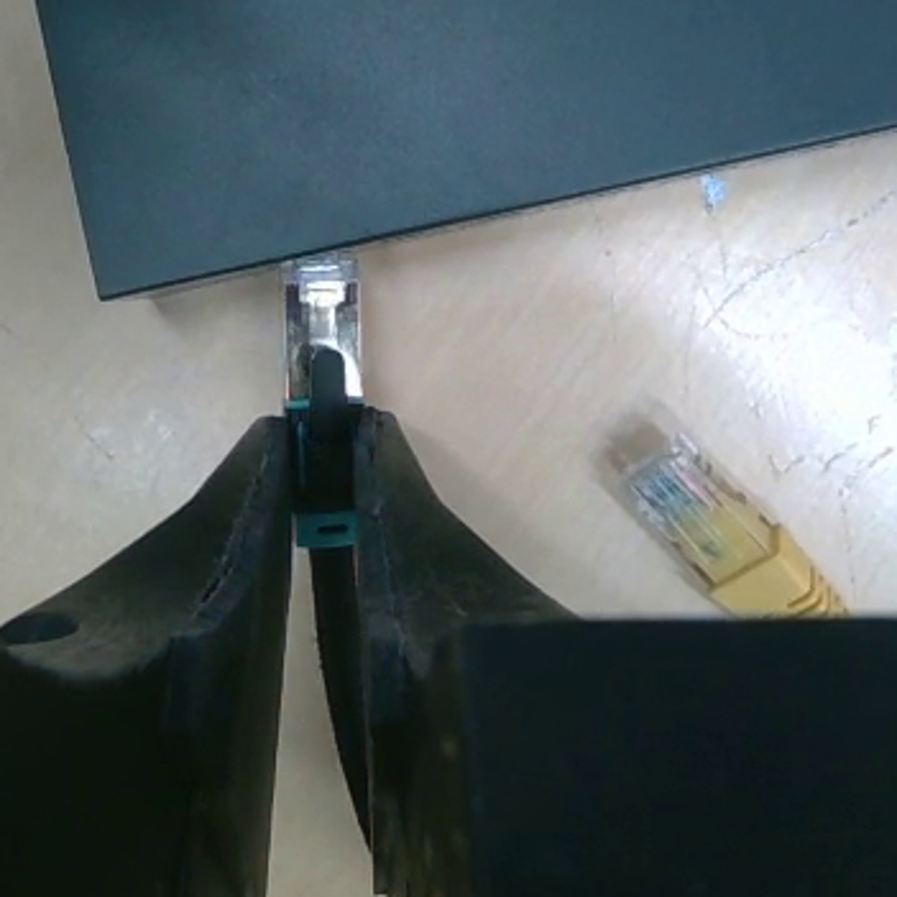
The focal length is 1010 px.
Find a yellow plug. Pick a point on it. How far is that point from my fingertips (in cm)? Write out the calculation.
Where the fingertips would meet: at (327, 439), depth: about 14.9 cm
Yellow plug: at (752, 568), depth: about 14.6 cm
Forward = object depth - fingertip depth = 14.6 - 14.9 = -0.3 cm
Right of the fingertips: about 6.2 cm
Down from the fingertips: about 1.8 cm
Straight-line distance = sqrt(forward^2 + right^2 + down^2) = sqrt((-0.3)^2 + 6.2^2 + 1.8^2) = 6.5 cm
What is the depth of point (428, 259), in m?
0.16
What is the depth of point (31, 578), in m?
0.17
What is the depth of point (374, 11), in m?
0.13
